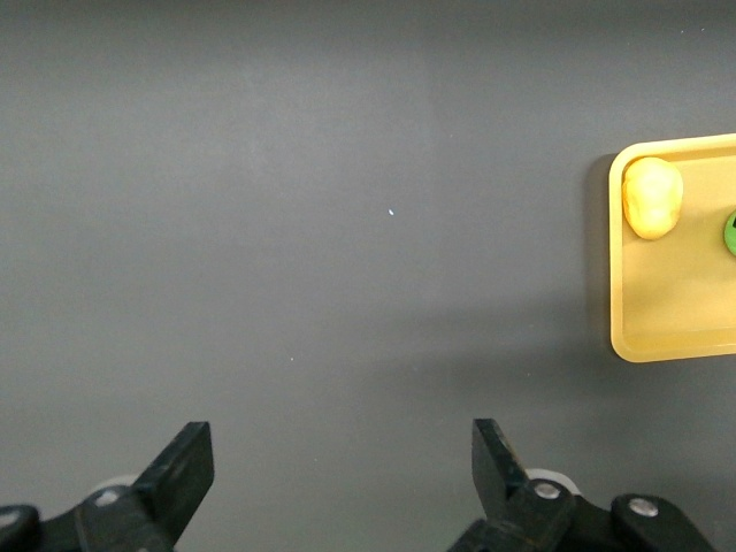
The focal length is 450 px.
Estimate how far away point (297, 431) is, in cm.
59.3
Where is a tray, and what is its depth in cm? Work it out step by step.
Position in the image: (673, 282)
Endpoints: (672, 140), (672, 358)
Apparent size = 358 - 140 = 218 px
Real size ≈ 26.0 cm
Depth = focal length · real size / apparent size = 450 · 26.0 / 218 = 53.7 cm
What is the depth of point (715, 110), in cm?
52.4
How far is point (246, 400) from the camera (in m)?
0.586
